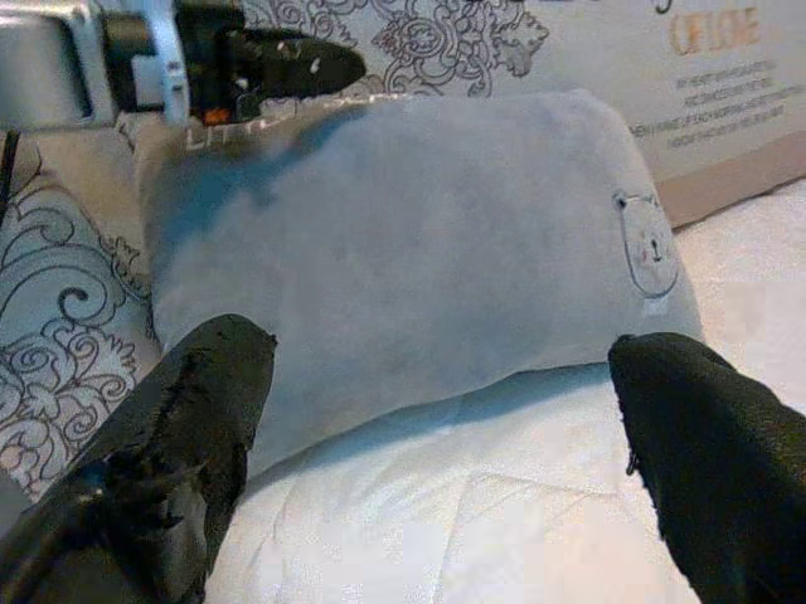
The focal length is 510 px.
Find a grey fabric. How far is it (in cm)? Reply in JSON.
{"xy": [430, 248], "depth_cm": 31.7}
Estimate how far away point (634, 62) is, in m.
0.520
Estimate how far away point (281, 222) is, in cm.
30.4
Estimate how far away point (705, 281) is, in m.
0.529
